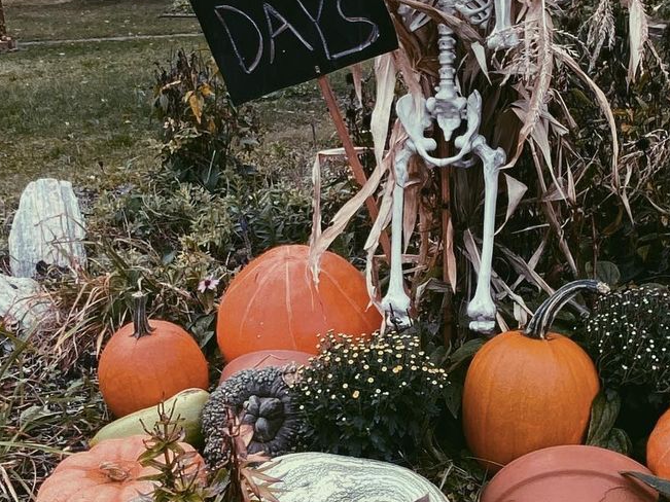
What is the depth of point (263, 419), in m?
2.285
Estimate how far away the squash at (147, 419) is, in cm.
249.6
